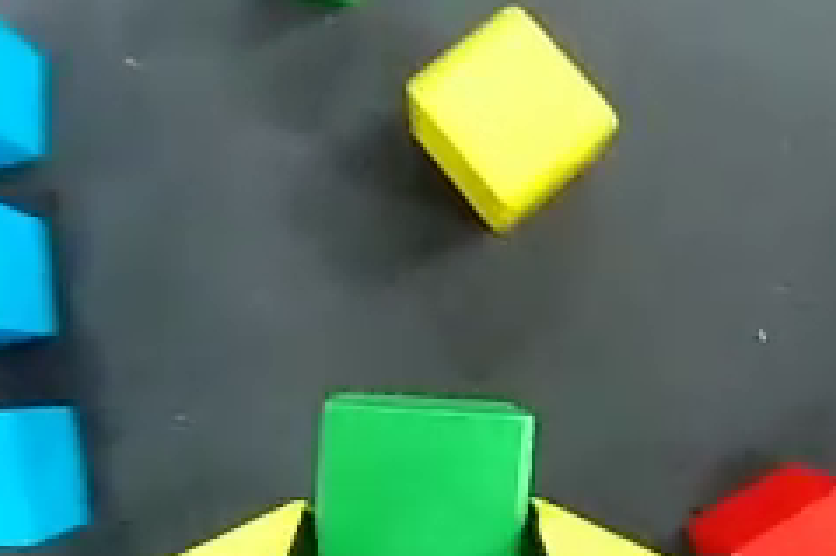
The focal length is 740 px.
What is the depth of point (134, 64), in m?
0.181
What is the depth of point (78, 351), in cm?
16.9
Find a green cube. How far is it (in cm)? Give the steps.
Location: (424, 491)
Endpoints: (312, 501), (529, 515)
Size in pixels = sqrt((529 - 312)**2 + (515 - 501)**2) = 217 px
Real size ~ 3.2 cm
Depth = focal length * real size / size in pixels = 740 * 3.2 / 217 = 10.9 cm
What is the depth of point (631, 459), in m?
0.160
